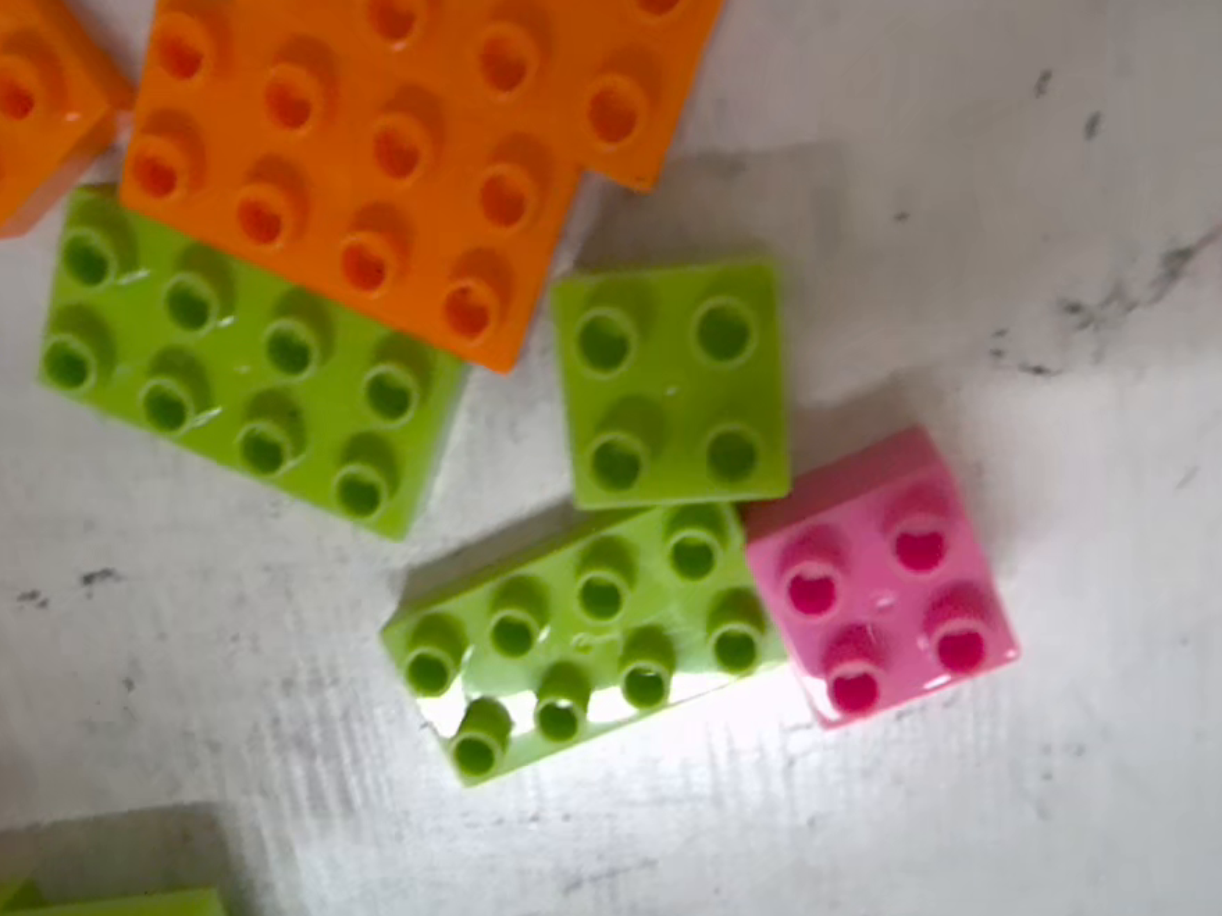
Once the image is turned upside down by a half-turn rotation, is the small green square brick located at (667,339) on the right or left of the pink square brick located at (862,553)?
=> right
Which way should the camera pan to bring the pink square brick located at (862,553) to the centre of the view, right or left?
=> right
